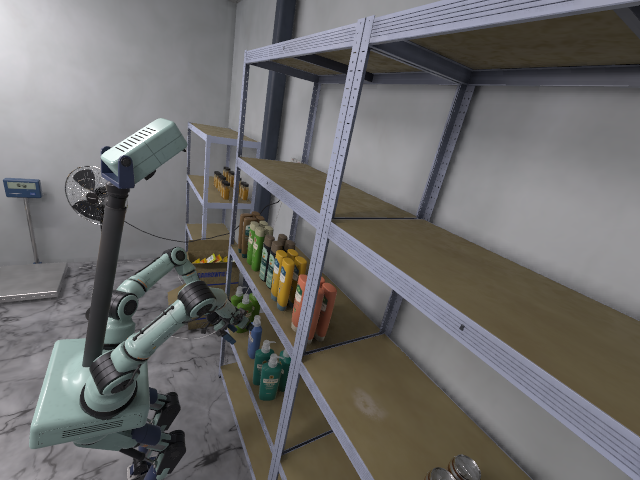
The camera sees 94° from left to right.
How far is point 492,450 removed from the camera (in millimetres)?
828

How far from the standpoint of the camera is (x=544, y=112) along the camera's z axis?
2.425ft

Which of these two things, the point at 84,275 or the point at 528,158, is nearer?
the point at 528,158

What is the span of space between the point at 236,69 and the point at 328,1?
5.391ft

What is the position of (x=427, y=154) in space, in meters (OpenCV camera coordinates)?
(0.374, -0.298, 1.038)

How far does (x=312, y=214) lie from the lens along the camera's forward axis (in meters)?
0.90

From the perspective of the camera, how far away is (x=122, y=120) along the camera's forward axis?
8.900 ft

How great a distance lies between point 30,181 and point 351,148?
278.8 centimetres

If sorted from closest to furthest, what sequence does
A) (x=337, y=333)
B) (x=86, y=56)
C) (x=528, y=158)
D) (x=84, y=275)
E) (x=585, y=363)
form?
(x=585, y=363) → (x=528, y=158) → (x=337, y=333) → (x=86, y=56) → (x=84, y=275)

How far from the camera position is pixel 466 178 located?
3.015 ft

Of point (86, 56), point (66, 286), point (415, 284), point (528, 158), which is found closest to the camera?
point (415, 284)

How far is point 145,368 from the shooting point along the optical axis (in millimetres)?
1137

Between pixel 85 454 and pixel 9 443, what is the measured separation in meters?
0.37

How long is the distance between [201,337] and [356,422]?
1839 mm

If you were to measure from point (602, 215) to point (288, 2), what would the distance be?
188.8 cm

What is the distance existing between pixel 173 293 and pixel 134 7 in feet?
7.76

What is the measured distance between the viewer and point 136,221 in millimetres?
3113

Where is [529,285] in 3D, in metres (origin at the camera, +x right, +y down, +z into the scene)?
(0.464, 0.101, 0.660)

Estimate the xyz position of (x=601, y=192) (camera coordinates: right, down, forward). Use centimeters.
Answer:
(61.8, -10.4, 65.4)

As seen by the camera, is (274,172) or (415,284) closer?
(415,284)

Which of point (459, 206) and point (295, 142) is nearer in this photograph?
point (459, 206)

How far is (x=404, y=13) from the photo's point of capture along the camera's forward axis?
57.1cm

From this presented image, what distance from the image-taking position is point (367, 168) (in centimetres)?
130.7
